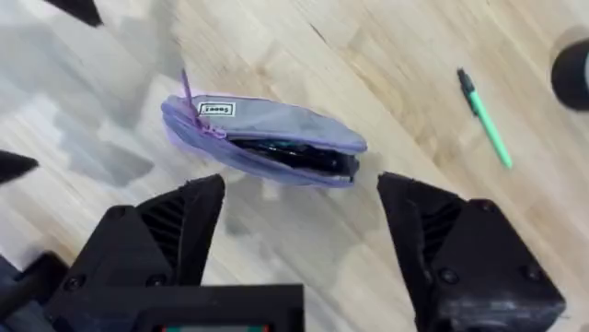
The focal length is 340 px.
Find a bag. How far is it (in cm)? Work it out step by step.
Position in the image: (282, 143)
Opposite edges: (161, 106), (358, 164)
Size in the image = √((358 − 161)² + (164 − 106)²) = 205 px
Actual size ≈ 21.9 cm
Depth = focal length × actual size ÷ size in the image = 340 × 21.9 ÷ 205 = 36.3 cm
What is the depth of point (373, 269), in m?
0.439
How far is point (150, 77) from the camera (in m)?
0.396
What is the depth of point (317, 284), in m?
0.432
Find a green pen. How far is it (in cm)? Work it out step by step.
Position in the image: (471, 95)
Opposite edges: (459, 70), (510, 168)
Size in the image = √((510 − 459)² + (168 − 70)²) = 110 px
Actual size ≈ 14.8 cm
Depth = focal length × actual size ÷ size in the image = 340 × 14.8 ÷ 110 = 45.7 cm
